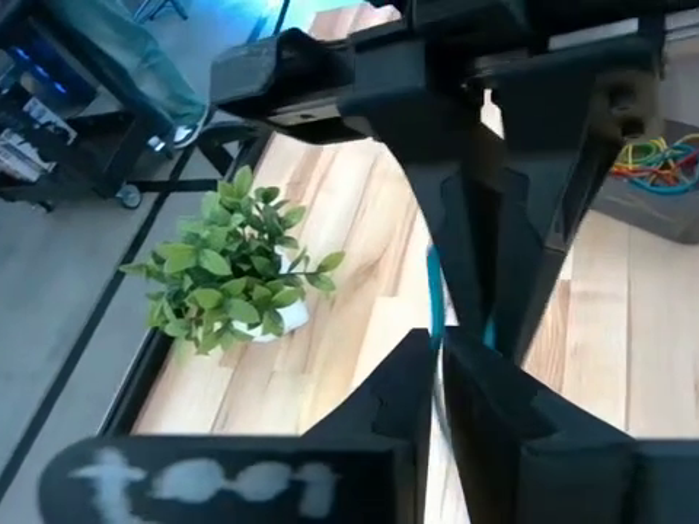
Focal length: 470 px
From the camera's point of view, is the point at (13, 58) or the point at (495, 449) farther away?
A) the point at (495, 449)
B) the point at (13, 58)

B)

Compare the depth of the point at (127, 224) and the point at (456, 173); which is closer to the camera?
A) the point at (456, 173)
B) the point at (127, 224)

A)

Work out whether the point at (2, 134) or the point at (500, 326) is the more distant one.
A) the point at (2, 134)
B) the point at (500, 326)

A)

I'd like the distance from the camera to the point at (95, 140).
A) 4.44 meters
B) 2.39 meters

B)

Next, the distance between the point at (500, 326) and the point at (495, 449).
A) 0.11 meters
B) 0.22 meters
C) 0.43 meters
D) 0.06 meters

D)

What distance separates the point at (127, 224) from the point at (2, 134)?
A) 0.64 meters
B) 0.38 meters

A)

